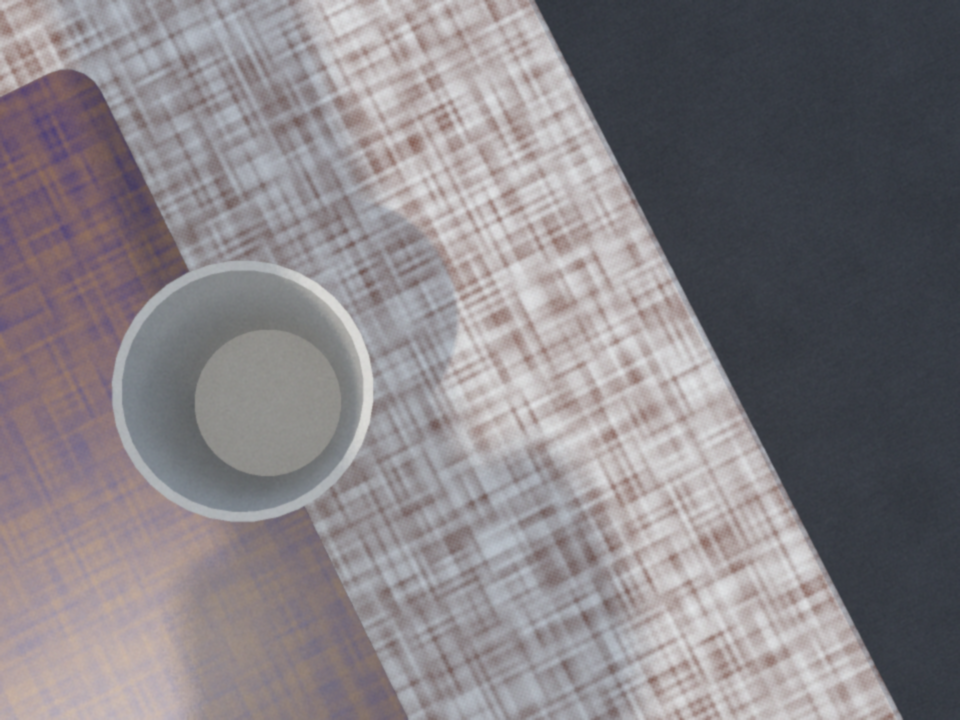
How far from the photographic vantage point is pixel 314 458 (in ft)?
2.588

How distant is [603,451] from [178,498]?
0.165 m

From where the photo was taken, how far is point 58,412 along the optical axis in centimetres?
79.4

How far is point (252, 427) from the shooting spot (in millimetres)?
790

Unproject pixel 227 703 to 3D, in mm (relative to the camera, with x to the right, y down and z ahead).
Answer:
(-88, 120, 787)

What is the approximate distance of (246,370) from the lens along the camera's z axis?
79.1 centimetres

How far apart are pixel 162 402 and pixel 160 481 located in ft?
0.171

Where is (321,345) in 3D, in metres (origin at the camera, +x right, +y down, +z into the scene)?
(-0.055, -0.005, 0.779)

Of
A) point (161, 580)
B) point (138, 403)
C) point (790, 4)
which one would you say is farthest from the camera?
point (790, 4)

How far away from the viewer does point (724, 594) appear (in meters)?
0.792

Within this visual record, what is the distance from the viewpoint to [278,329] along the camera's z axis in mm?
790

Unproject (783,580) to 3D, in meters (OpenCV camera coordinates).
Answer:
(0.107, 0.078, 0.792)

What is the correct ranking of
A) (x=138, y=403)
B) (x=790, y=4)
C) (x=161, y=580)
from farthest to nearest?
(x=790, y=4)
(x=161, y=580)
(x=138, y=403)

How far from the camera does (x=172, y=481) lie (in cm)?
71.4

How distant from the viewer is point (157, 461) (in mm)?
719

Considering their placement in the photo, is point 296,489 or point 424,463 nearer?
point 296,489

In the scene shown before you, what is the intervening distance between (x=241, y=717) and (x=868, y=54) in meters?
1.063

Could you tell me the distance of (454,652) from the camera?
79.0cm

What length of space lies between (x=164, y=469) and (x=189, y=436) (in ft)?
0.180

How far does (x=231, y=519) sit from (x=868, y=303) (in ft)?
3.506

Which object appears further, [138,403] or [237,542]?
[237,542]

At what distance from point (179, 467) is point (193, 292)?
59 millimetres
